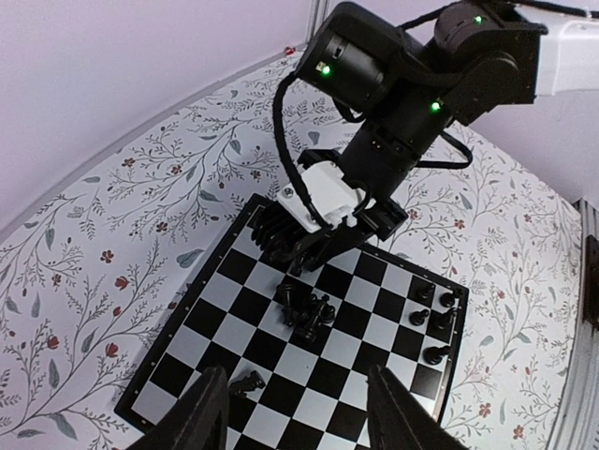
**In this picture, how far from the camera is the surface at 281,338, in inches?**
Around 11.1 inches

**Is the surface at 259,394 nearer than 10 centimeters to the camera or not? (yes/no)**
No

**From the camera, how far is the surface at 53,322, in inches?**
Around 10.4 inches

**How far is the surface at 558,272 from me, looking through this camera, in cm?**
Around 38.9 centimeters

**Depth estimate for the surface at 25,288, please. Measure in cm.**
Around 27.6 centimeters

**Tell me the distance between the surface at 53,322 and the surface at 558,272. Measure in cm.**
Around 69.2 centimeters

